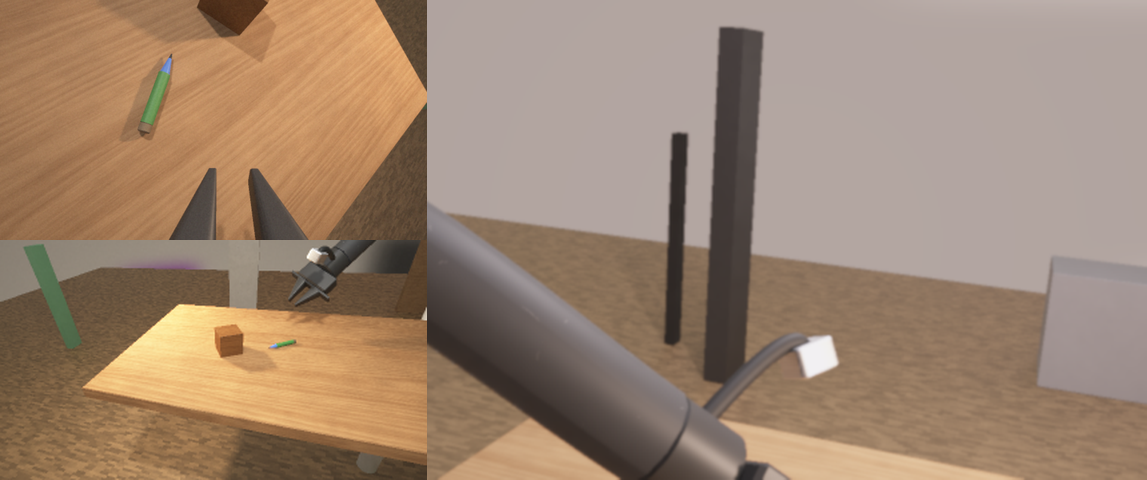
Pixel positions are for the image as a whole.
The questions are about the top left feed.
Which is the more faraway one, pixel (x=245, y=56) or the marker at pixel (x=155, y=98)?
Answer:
Pixel (x=245, y=56)
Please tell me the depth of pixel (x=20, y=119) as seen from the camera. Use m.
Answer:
0.169 metres
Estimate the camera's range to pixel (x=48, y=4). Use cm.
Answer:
18.8 centimetres
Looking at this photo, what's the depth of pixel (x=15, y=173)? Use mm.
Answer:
163 millimetres
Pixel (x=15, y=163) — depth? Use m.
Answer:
0.164 metres
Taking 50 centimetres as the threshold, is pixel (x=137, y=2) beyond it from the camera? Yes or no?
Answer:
No
